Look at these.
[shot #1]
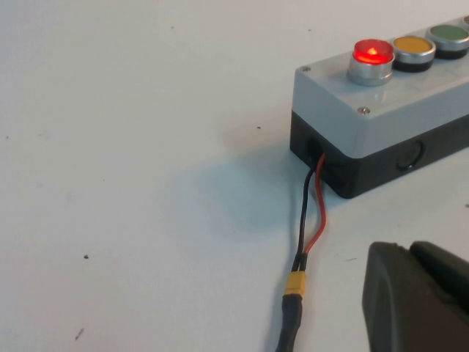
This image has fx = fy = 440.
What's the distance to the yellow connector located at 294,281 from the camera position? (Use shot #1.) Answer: approximately 9.9 in
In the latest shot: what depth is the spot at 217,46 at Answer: approximately 19.1 in
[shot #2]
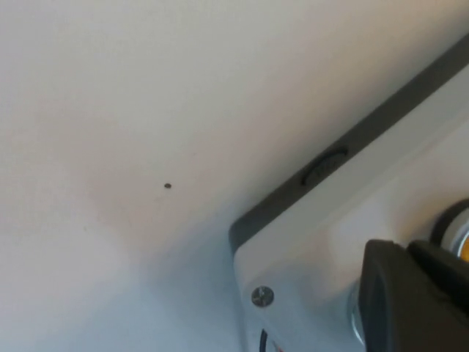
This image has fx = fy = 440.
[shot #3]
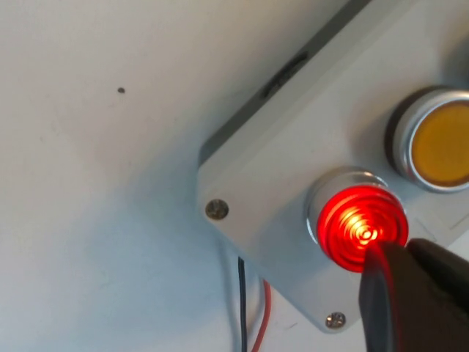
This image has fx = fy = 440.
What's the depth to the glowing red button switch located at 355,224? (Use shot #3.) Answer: approximately 5.3 in
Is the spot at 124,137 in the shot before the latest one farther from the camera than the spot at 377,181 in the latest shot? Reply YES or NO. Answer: YES
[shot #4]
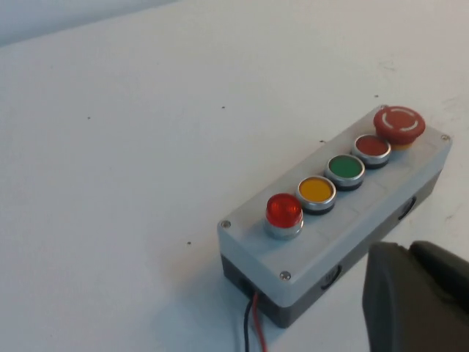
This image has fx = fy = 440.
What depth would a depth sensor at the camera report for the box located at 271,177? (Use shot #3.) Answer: approximately 5.7 in
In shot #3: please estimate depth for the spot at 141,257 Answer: approximately 8.9 in
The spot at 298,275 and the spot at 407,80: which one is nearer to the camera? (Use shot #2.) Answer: the spot at 298,275
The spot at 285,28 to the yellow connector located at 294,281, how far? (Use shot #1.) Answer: approximately 13.3 in
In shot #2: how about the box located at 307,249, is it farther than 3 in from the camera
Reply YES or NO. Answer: YES
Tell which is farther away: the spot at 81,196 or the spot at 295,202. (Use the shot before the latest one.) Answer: the spot at 81,196
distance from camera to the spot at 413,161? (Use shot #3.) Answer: approximately 5.3 in
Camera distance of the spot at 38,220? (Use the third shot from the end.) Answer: approximately 8.2 in
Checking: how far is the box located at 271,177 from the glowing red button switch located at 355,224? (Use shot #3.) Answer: approximately 1.2 in
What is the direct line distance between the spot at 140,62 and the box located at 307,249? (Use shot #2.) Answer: approximately 4.5 in
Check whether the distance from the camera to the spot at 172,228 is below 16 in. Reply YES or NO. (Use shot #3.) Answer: YES
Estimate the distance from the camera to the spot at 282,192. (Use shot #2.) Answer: approximately 8.2 in
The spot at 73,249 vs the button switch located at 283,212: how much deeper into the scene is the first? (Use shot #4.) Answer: approximately 4.4 in
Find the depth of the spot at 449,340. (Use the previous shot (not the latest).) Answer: approximately 2.8 in
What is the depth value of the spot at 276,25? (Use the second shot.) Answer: approximately 7.8 in
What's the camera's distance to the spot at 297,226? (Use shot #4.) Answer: approximately 11.9 in
